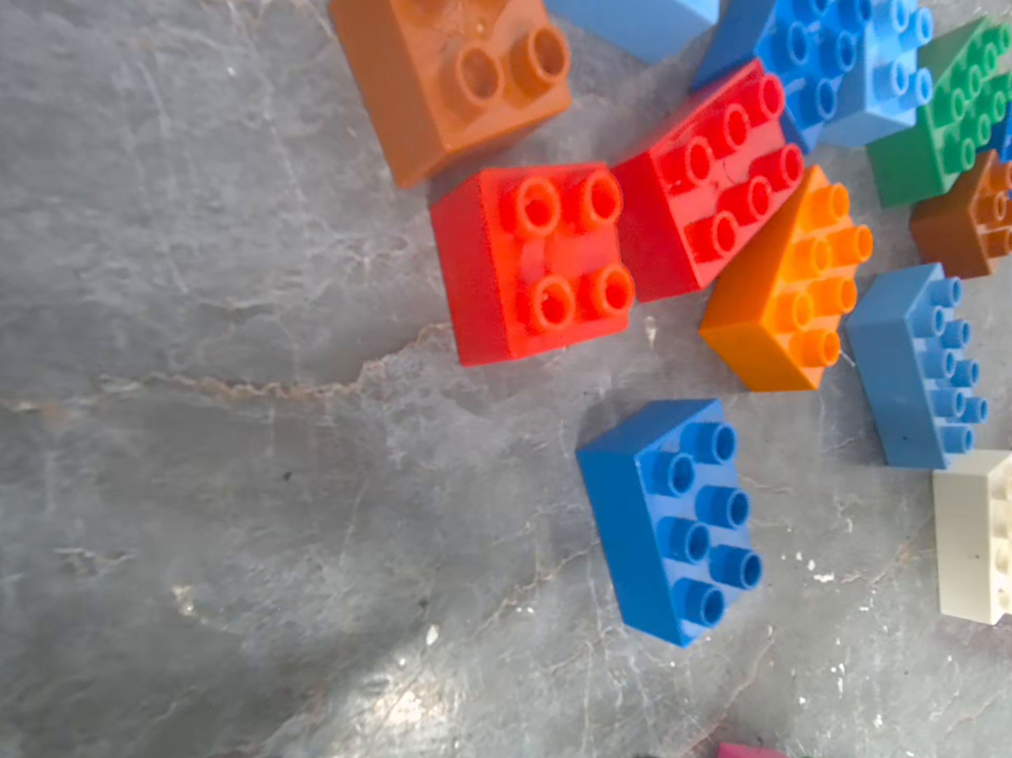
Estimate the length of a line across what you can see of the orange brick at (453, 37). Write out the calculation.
Real span ≈ 3.6 cm
Opposite edges: (354, 76), (542, 3)
Apparent span = sqrt((542 - 354)^2 + (76 - 3)^2) = 202 px
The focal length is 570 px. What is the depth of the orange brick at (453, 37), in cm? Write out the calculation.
Depth = focal length * real span / apparent span = 570 * 3.6 / 202 = 10.2 cm
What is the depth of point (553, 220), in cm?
10.1
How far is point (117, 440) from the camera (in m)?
0.089
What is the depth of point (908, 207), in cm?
22.3
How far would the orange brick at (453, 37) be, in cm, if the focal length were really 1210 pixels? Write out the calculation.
Depth = focal length * real span / apparent span = 1210 * 3.6 / 202 = 21.6 cm
